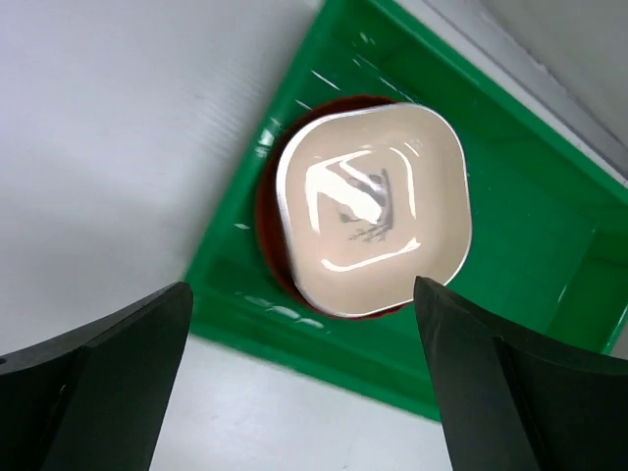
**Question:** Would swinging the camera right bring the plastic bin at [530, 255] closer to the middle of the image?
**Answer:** yes

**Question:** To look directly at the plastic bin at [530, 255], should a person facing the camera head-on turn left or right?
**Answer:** left

